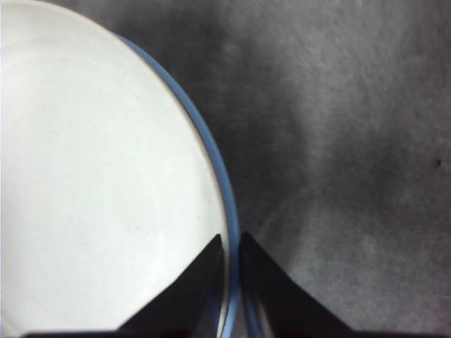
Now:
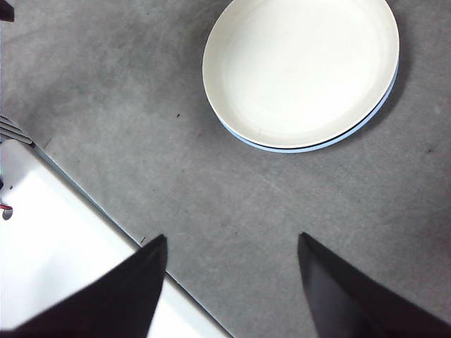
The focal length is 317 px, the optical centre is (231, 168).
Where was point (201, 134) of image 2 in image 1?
out of view
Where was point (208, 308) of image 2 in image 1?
out of view
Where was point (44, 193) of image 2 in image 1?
out of view
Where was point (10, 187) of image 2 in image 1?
out of view
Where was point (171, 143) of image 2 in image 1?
out of view
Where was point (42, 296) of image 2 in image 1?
out of view
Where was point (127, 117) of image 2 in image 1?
out of view
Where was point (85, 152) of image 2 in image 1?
out of view
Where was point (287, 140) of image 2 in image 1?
out of view
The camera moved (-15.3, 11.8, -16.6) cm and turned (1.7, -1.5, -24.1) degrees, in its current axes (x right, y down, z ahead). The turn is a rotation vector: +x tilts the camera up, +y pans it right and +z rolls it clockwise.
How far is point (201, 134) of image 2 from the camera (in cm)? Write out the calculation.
Same point in image 1: out of view, so can't triangulate
Depth: about 38.3 cm
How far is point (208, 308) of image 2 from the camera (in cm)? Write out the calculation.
Same point in image 1: out of view, so can't triangulate
Depth: about 32.4 cm
